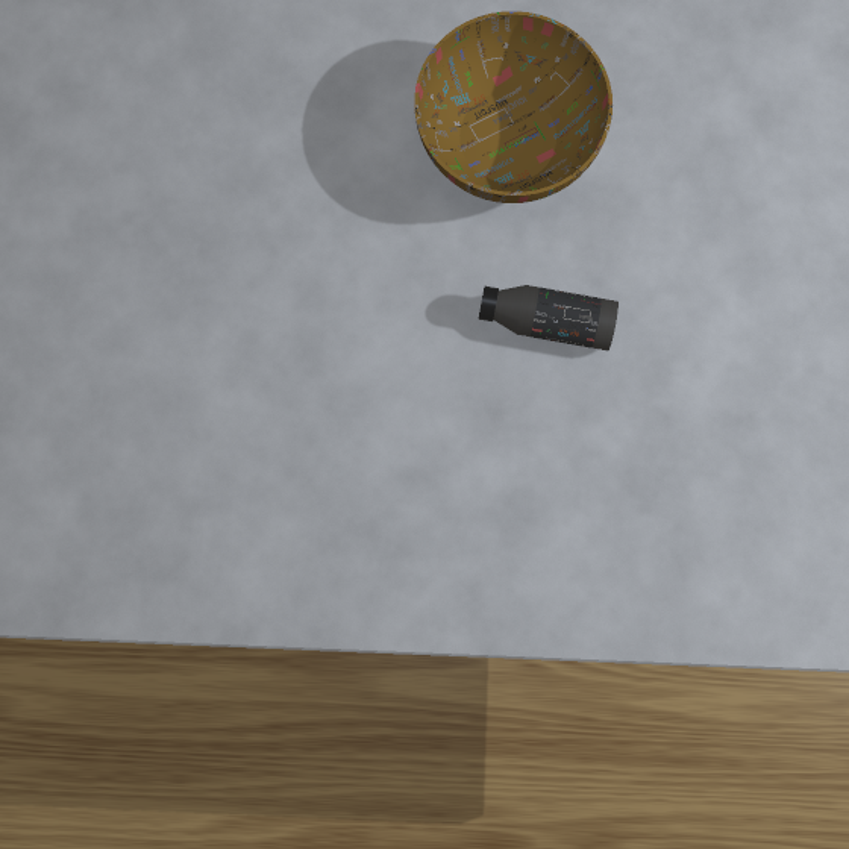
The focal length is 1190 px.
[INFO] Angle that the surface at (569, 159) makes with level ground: 49°
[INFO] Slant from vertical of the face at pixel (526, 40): 22°
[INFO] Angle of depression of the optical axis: 79°
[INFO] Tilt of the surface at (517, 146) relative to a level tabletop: 0°
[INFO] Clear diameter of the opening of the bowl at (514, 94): 17 cm
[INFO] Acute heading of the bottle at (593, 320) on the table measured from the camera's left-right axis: 11°
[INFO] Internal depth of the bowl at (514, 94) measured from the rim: 7 cm
